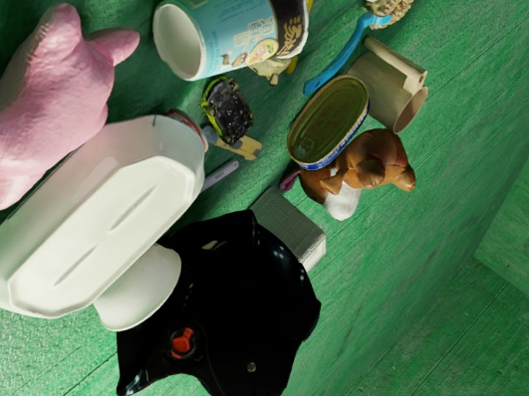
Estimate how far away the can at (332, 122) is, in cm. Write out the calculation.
Edges: (361, 80), (297, 164)
Real size ≈ 15.1 cm
Size in pixels = √((361 − 297)² + (164 − 80)²) = 106 px
Focal length ≈ 910 px
Distance from the camera = focal length × real size ÷ size in pixels = 910 × 15.1 ÷ 106 = 129.6 cm
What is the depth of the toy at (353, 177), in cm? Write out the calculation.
Edges: (306, 195), (406, 153)
Real size ≈ 16.3 cm
Size in pixels = √((406 − 306)² + (195 − 153)²) = 108 px
Distance from the camera = focal length × real size ÷ size in pixels = 910 × 16.3 ÷ 108 = 137.3 cm
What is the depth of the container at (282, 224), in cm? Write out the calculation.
Edges: (259, 195), (322, 258)
Real size ≈ 13.3 cm
Size in pixels = √((322 − 259)² + (258 − 195)²) = 89 px
Distance from the camera = focal length × real size ÷ size in pixels = 910 × 13.3 ÷ 89 = 136.0 cm
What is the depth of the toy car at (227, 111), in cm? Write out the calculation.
Edges: (210, 79), (241, 138)
Real size ≈ 7.8 cm
Size in pixels = √((241 − 210)² + (138 − 79)²) = 67 px
Distance from the camera = focal length × real size ÷ size in pixels = 910 × 7.8 ÷ 67 = 105.9 cm
